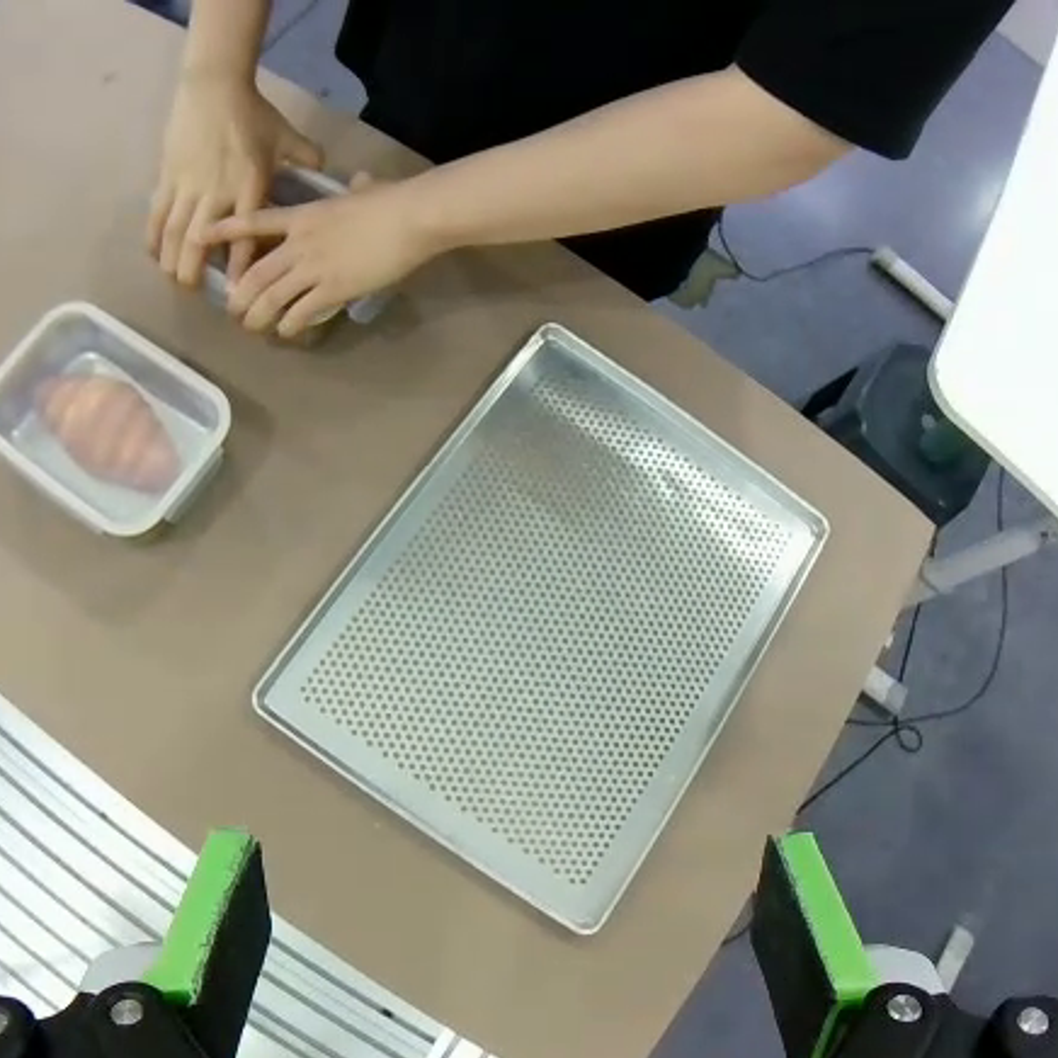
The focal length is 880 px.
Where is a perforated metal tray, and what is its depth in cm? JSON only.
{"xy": [525, 666], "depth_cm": 66.4}
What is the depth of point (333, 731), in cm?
62.8
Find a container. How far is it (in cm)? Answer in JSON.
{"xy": [78, 340], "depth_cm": 63.0}
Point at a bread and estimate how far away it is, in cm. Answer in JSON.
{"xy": [100, 418], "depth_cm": 61.0}
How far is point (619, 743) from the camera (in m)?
0.663
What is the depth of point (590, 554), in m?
0.695
